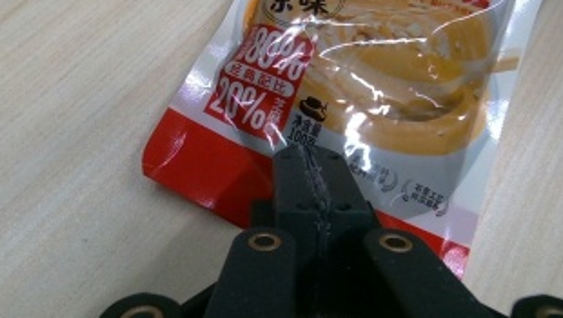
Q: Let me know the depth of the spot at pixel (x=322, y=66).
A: Approximately 11.4 centimetres.
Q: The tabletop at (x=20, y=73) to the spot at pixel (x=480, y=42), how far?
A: About 14.1 centimetres, straight-line.
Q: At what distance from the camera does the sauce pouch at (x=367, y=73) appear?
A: Somewhere near 10.4 centimetres.
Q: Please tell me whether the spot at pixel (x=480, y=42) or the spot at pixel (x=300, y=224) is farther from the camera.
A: The spot at pixel (x=480, y=42), by depth.
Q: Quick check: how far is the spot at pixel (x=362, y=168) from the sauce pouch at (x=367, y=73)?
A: Close to 2.6 centimetres.
